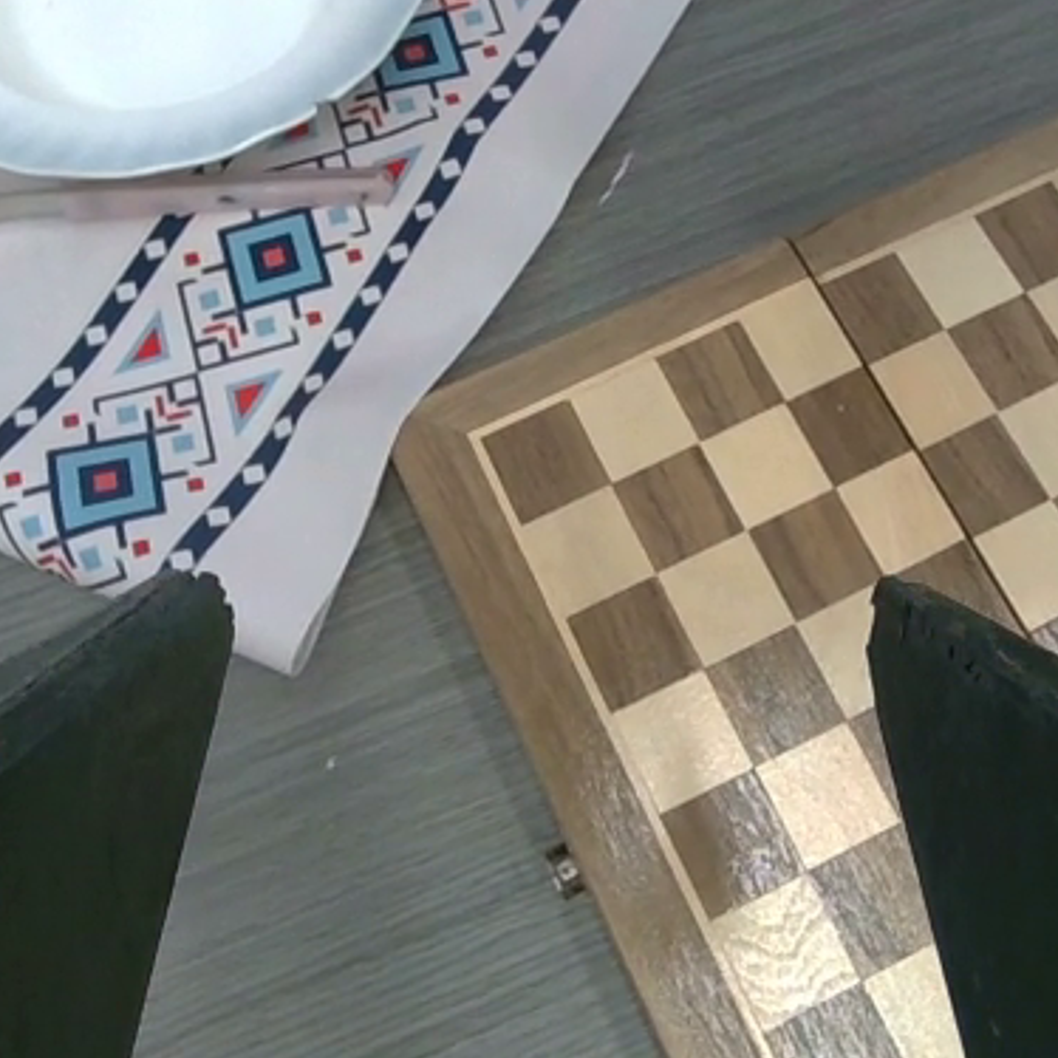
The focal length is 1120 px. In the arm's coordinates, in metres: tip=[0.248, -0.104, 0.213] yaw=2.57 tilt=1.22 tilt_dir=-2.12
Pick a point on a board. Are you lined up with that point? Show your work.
Board: pixel (943, 388)
Spot straight below the gripper: (575, 737)
Offset right in the picture ≈ 0.113 m
Offset up in the picture ≈ 0.104 m
Picture right, in the arm's axes = (cos(yaw), sin(yaw)) = (cos(2.57), sin(2.57)) = (-0.841, 0.541)
Picture up, in the arm's axes = (-sin(yaw), cos(yaw)) = (-0.541, -0.841)
Move = offset right × picture right + offset up × picture up = 0.113 × (-0.841, 0.541) + 0.104 × (-0.541, -0.841) = (-0.151, -0.026) m
New position = tip + move = (0.248, -0.104) + (-0.151, -0.026) = (0.097, -0.130) m
Distance to move = √((-0.151)² + (-0.026)²) = 0.153 m
Lined up (within 0.02 m)? 0.153 ≥ 0.02, so no
